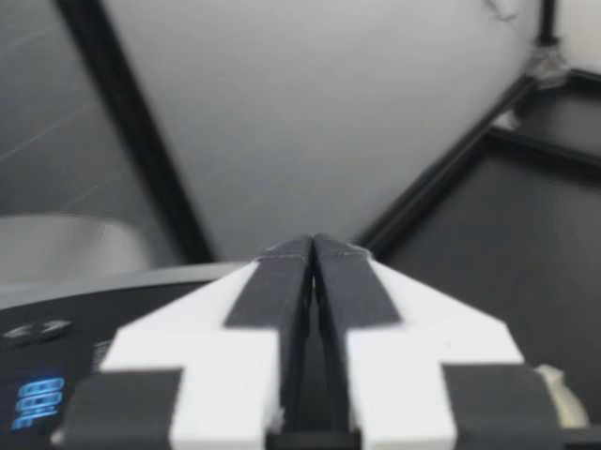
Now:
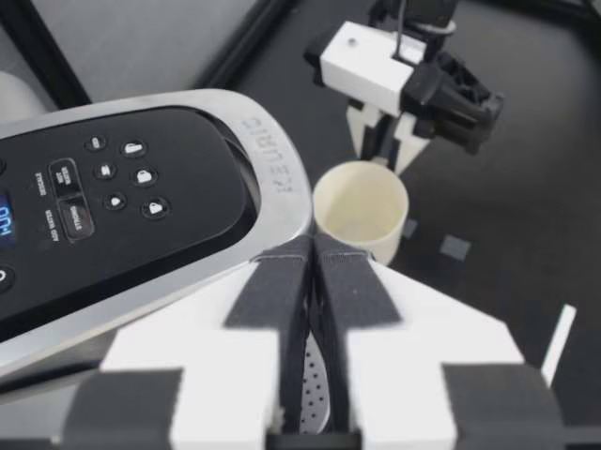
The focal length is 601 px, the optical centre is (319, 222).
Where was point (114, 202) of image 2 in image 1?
hidden
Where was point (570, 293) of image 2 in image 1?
out of view
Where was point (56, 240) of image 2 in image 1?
hidden
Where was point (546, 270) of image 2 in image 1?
out of view
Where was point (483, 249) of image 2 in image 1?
out of view
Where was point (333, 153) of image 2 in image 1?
hidden
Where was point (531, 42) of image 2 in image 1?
out of view
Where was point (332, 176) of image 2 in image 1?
hidden
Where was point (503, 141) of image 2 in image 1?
out of view
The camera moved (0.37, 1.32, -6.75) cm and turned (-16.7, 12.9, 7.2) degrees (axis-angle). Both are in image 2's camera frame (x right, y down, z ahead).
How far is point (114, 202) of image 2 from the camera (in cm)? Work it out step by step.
In image 1: hidden, so can't triangulate
Depth ~ 22.9 cm
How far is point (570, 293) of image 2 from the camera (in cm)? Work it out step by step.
In image 1: out of view, so can't triangulate
Depth ~ 50.9 cm
